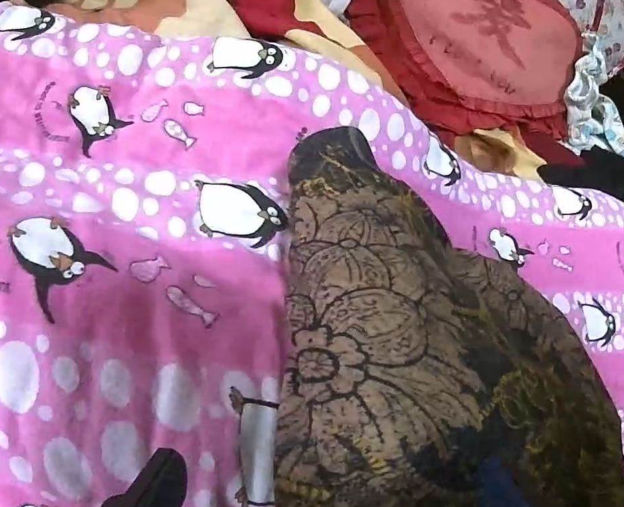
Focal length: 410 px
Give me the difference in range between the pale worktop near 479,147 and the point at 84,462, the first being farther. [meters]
not in frame

Is the point at 526,214 at a shallower depth than the point at 549,84? Yes or no?
yes

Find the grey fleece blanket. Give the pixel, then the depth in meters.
not in this picture

What's the camera depth reading for the point at 78,345? [meters]
0.126

depth of the pink penguin blanket near 24,263
[meters]
0.134

